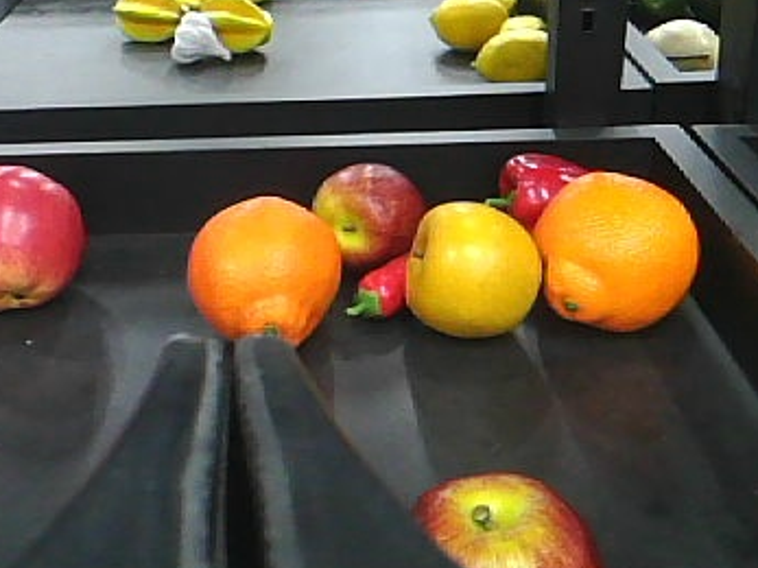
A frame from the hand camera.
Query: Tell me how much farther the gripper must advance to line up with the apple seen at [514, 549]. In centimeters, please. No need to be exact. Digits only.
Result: 22
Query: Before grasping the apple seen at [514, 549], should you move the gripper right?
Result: Yes.
